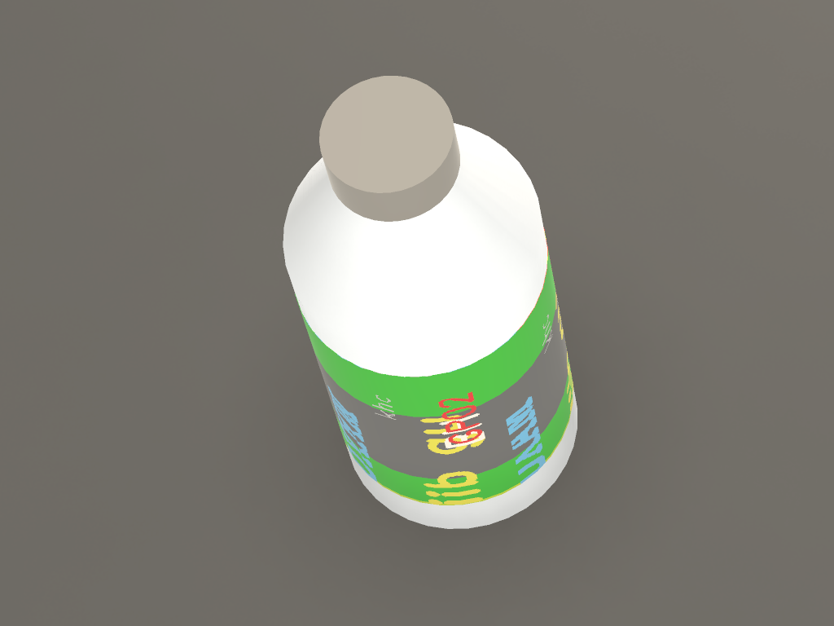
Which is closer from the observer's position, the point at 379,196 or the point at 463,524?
the point at 379,196

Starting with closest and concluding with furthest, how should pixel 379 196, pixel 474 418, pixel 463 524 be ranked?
pixel 379 196 → pixel 474 418 → pixel 463 524

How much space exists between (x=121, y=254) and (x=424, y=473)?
12.6 centimetres

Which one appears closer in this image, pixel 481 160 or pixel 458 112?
pixel 481 160

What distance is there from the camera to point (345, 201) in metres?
0.74

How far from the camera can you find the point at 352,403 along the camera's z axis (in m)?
0.81

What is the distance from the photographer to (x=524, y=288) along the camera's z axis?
76.9 cm

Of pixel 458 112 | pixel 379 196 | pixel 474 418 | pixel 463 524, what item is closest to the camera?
pixel 379 196

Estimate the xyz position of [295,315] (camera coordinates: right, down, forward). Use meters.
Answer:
(-0.032, 0.001, 0.889)

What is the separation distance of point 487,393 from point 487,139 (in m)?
0.06

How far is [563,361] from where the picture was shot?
0.83m

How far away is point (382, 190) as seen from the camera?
73.1 centimetres

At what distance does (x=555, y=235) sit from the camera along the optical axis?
89.0 cm

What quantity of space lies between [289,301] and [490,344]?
0.422 ft

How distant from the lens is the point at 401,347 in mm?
764

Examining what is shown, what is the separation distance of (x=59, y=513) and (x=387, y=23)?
168mm

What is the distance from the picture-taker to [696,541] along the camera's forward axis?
2.771ft

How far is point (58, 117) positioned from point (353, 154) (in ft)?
0.69

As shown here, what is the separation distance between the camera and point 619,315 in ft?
2.88

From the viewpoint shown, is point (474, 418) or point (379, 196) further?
point (474, 418)

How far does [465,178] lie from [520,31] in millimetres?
175

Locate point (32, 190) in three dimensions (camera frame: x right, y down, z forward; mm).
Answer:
(-105, -34, 917)

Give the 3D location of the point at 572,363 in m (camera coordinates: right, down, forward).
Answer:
(0.041, 0.013, 0.872)
